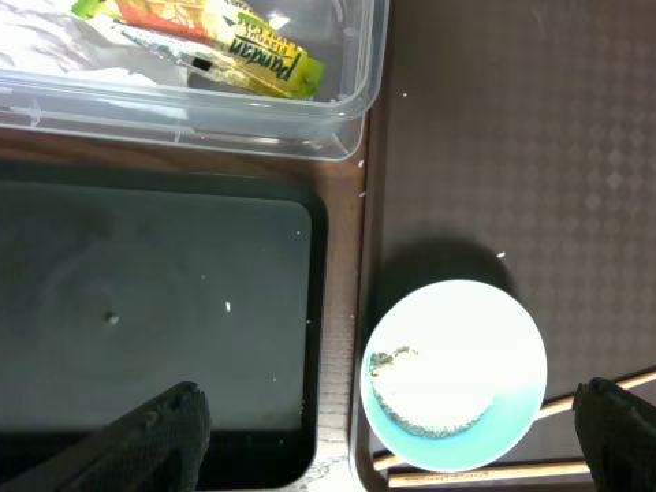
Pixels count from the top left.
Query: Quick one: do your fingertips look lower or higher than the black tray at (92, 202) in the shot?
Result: Lower
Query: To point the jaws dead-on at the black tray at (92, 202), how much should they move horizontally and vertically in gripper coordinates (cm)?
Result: Left by 19.0cm, down by 2.7cm
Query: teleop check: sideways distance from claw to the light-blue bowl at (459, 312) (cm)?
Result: Right by 4.9cm
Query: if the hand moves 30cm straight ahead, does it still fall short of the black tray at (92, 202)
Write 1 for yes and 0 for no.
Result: 0
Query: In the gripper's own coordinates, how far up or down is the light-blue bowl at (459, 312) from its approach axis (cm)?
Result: Down by 10.4cm
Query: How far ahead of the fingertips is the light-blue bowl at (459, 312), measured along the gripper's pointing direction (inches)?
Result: 7.3in
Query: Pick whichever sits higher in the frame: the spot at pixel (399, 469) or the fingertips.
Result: The fingertips
